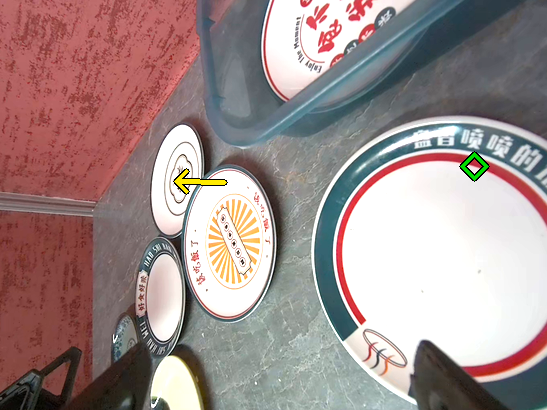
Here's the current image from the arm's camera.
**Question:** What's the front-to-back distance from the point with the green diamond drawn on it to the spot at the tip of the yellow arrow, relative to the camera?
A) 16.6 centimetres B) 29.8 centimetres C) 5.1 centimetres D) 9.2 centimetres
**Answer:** B) 29.8 centimetres

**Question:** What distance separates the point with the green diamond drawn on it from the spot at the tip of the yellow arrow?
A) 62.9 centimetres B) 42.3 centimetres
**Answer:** B) 42.3 centimetres

